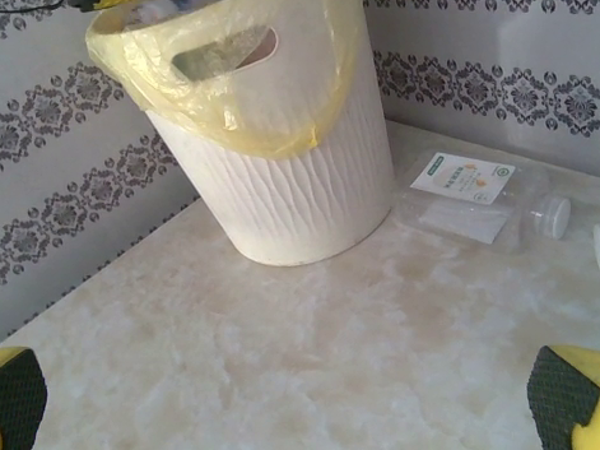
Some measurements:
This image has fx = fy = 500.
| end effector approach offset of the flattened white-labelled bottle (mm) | 358 |
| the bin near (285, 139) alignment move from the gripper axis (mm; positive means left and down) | -1, 85 |
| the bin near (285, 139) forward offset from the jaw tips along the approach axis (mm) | 344 |
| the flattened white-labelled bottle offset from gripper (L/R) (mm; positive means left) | -178 |
